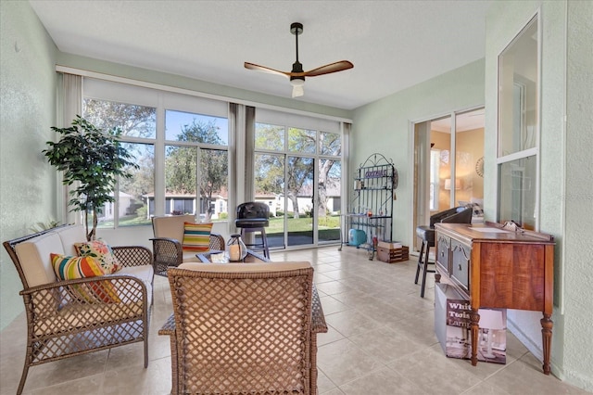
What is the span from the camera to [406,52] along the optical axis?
3893 millimetres

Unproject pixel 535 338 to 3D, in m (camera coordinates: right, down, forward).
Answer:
(1.79, 1.06, 2.11)

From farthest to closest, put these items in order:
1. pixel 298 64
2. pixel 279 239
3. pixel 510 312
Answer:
pixel 279 239, pixel 298 64, pixel 510 312

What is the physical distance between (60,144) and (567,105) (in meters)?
4.67

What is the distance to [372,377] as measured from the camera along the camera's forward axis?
5.93 feet

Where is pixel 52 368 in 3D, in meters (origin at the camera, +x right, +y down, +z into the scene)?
(-1.65, 1.15, 1.89)

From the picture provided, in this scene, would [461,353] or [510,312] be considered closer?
[461,353]

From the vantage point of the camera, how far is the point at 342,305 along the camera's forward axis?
117 inches

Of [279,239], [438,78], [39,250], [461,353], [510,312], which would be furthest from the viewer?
[279,239]

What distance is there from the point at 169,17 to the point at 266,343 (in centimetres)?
353

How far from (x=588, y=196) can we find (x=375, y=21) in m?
2.64

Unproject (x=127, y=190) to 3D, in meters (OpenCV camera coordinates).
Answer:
(-2.66, -0.11, 4.42)

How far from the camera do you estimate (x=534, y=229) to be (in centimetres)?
219

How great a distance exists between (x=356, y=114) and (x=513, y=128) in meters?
4.19

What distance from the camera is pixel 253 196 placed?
5289 millimetres

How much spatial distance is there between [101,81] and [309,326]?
4.79m

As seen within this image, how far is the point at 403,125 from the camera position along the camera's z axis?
5.38 metres

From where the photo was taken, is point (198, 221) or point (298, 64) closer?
point (298, 64)

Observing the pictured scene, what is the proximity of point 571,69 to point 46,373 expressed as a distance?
3914 mm

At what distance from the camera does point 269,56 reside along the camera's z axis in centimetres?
402

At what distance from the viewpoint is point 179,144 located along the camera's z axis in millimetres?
4777

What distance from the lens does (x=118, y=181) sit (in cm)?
434

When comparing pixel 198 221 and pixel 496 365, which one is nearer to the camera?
pixel 496 365
